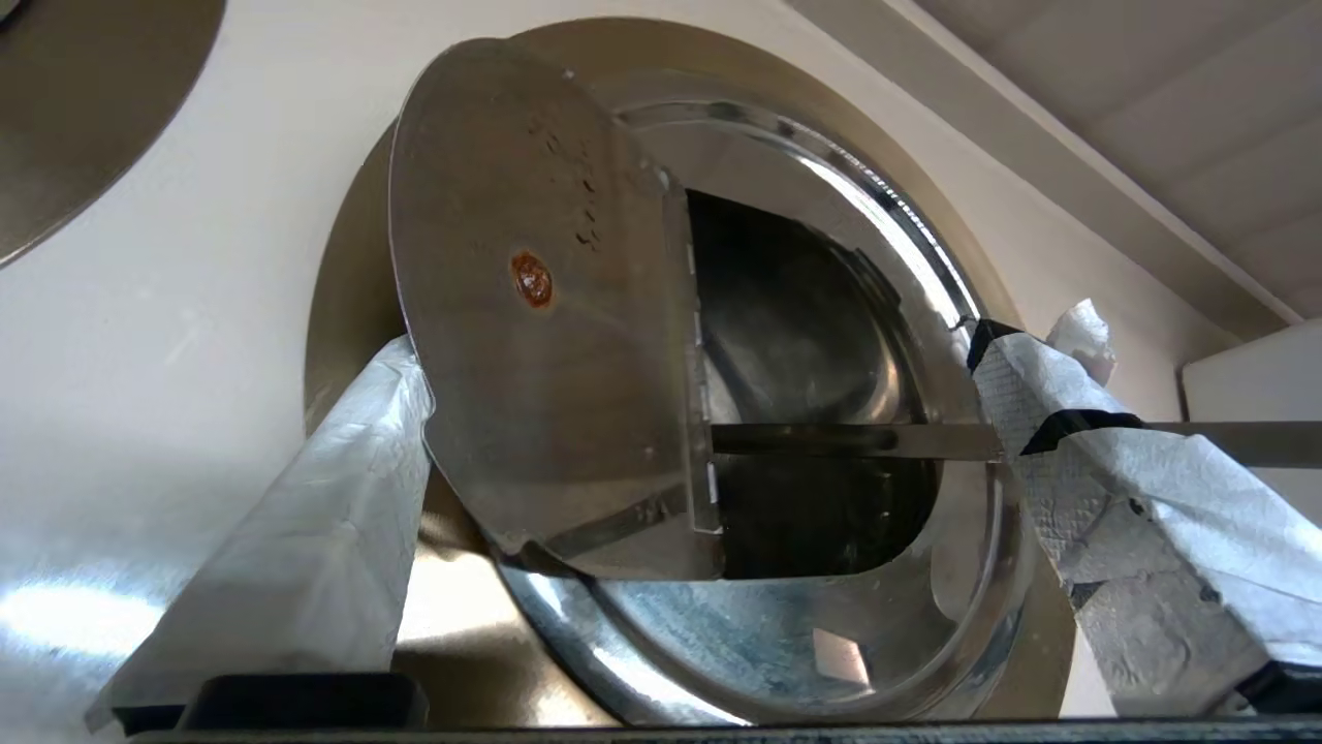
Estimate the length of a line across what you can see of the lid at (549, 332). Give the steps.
Real span: about 12.6 cm
Opposite edges: (521, 50), (573, 568)
Span in pixels = sqrt((573 - 521)^2 + (568 - 50)^2) = 521 px
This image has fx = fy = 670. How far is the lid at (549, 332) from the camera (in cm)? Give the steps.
Distance from the camera = focal length * real span / span in pixels = 670 * 12.6 / 521 = 16.2 cm
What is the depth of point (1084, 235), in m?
0.379
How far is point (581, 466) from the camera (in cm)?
15.1
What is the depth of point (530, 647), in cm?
15.3
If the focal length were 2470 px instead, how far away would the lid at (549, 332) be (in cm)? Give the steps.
Distance from the camera = focal length * real span / span in pixels = 2470 * 12.6 / 521 = 59.7 cm
